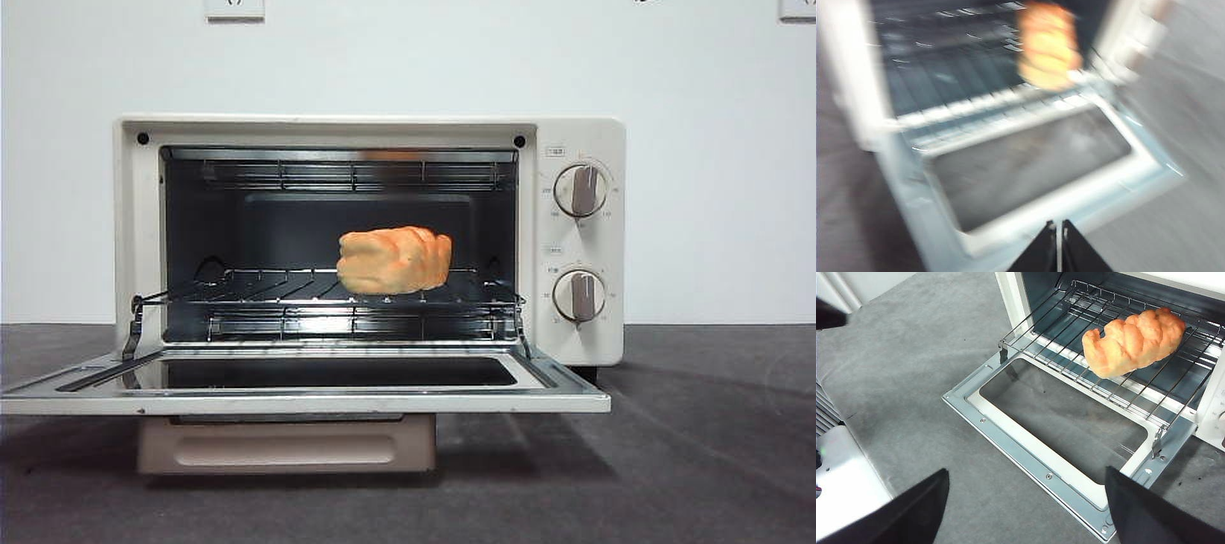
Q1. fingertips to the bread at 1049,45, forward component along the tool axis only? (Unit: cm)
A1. 25 cm.

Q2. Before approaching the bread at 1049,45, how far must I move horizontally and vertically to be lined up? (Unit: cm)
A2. Left 1 cm, up 5 cm.

